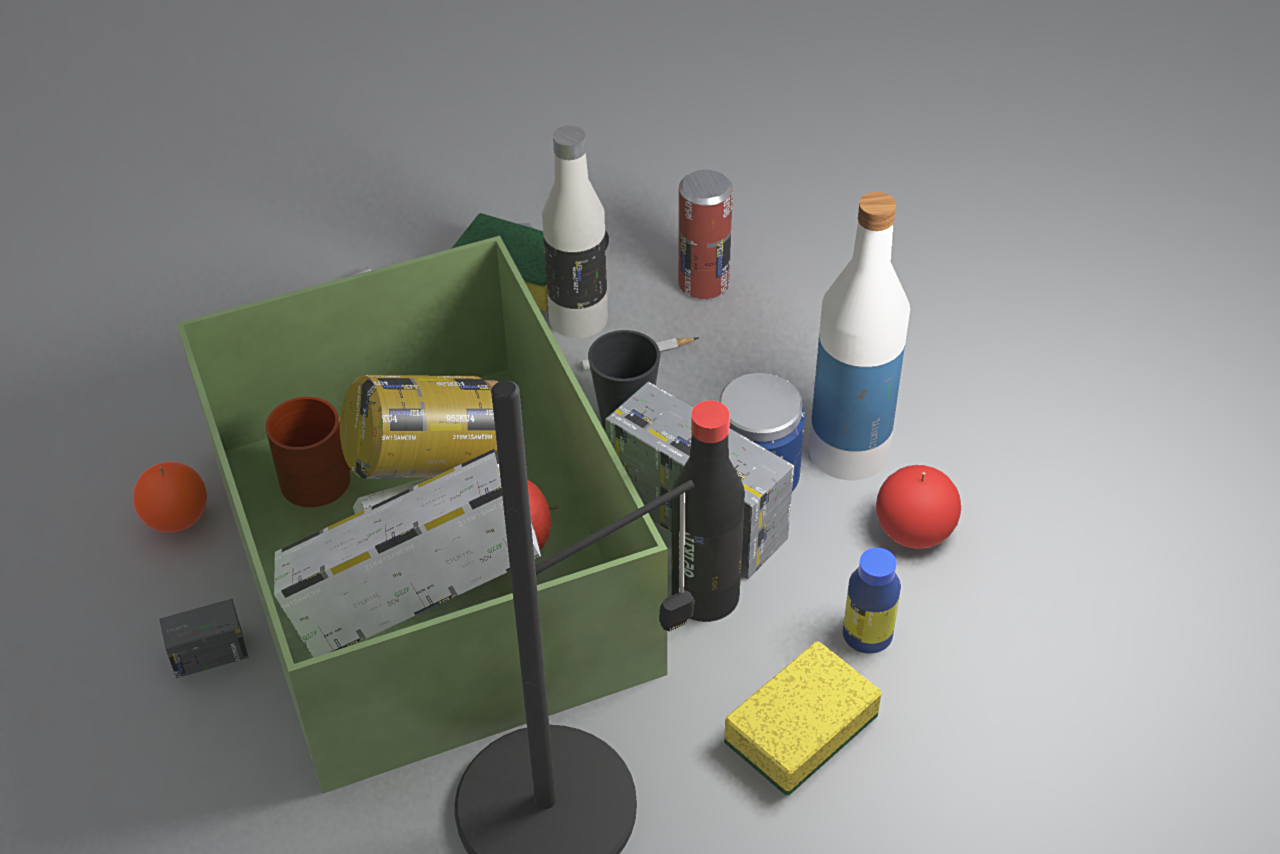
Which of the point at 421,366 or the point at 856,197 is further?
the point at 856,197

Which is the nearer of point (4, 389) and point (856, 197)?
point (4, 389)

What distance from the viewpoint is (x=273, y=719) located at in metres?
1.437

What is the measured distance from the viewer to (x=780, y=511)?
1515 mm

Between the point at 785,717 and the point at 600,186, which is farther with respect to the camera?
the point at 600,186

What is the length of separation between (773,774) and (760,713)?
5.0 centimetres

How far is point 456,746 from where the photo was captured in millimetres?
1415

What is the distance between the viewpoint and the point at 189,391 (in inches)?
66.84

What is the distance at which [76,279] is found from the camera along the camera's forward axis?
5.942 feet

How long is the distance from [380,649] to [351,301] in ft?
1.326

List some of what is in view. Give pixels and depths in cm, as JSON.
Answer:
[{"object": "can", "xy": [704, 234], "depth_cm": 170.9}, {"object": "bottle", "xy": [860, 352], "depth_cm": 148.7}]

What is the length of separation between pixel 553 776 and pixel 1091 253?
85.6 centimetres

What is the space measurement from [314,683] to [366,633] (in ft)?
0.279

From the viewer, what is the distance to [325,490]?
1.579 m

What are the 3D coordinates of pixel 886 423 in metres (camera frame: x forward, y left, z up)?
(1.567, -0.224, 0.003)

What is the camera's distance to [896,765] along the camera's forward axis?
55.13 inches

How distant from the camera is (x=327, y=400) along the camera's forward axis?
1.645 m

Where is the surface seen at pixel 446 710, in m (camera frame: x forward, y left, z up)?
(1.374, 0.154, -0.225)
